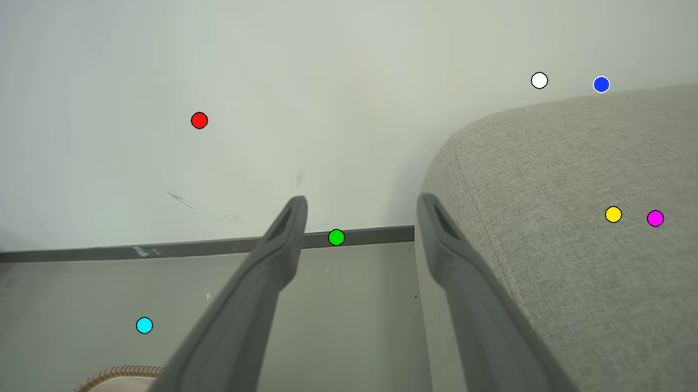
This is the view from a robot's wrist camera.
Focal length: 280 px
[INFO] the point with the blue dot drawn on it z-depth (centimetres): 35.4
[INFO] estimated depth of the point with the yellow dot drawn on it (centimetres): 15.0
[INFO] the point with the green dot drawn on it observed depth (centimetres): 60.8
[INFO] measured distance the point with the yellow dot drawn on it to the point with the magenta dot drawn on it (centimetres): 1.8
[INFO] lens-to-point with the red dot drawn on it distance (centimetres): 43.3
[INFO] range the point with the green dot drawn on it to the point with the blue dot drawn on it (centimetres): 50.2
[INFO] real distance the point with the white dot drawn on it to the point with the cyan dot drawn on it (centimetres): 81.7
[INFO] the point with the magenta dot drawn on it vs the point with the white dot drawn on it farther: point with the white dot drawn on it
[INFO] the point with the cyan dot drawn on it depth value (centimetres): 56.0
